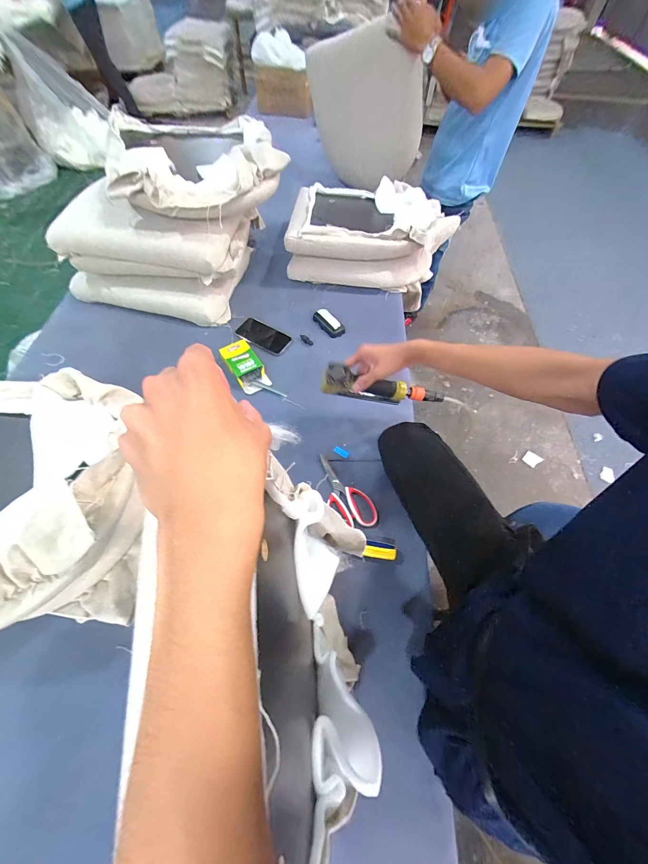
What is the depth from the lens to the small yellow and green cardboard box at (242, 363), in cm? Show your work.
Opposite edges: (229, 344), (260, 389)
Actual size parallel to the image plane ≈ 14.8 cm
Apparent size = √((260 - 229)² + (389 - 344)²) = 55 px
Focal length ≈ 320 px
Distance = focal length × actual size / apparent size = 320 × 14.8 / 55 = 86.1 cm
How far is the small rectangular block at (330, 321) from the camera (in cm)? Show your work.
Opposite edges: (315, 311), (341, 335)
Actual size parallel to the image plane ≈ 10.6 cm
Apparent size = √((341 - 315)² + (335 - 311)²) = 35 px
Distance = focal length × actual size / apparent size = 320 × 10.6 / 35 = 96.9 cm
